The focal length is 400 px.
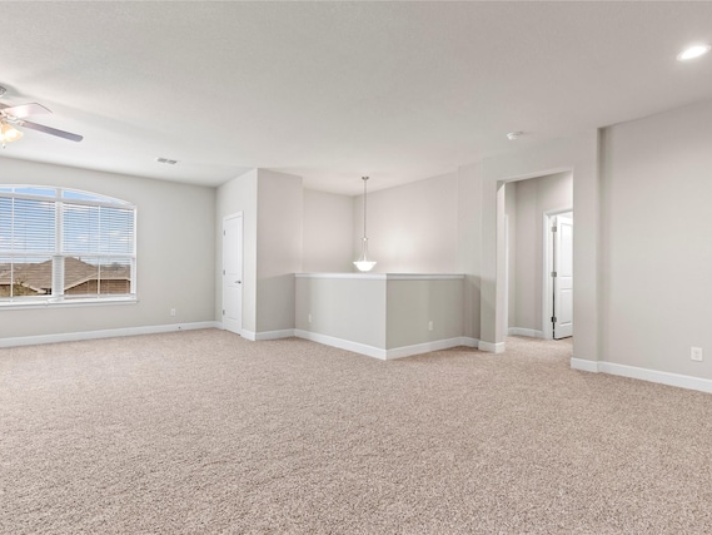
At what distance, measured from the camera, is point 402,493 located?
6.32ft

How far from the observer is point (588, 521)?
5.65 feet

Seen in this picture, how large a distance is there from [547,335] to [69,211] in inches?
298

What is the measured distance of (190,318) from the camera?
7.00 m

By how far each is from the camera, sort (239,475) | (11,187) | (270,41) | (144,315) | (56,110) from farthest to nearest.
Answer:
(144,315) → (11,187) → (56,110) → (270,41) → (239,475)

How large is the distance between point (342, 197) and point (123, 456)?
618 cm

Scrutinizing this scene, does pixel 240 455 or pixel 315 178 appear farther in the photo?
pixel 315 178

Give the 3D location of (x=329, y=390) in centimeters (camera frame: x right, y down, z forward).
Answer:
(-24, 110, 354)

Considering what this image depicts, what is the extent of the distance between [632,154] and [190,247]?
255 inches

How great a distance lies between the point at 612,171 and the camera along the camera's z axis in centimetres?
418

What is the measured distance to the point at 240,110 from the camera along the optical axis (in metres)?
3.73

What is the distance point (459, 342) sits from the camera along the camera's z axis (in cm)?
563

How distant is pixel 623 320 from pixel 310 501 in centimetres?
373

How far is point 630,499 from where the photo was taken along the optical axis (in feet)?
6.23

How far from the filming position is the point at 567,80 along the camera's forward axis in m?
3.16

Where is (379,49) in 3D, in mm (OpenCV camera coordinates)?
(158, -1471, 2680)

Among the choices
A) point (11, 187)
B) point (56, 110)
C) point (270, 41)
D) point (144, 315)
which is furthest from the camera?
point (144, 315)

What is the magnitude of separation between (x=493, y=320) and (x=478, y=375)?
1.36m

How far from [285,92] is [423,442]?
2.89 meters

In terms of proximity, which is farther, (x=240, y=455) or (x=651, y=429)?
(x=651, y=429)

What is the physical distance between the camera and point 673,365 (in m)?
3.78

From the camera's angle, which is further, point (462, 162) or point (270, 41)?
point (462, 162)

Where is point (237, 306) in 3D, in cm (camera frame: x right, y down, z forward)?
(-197, 64, 649)
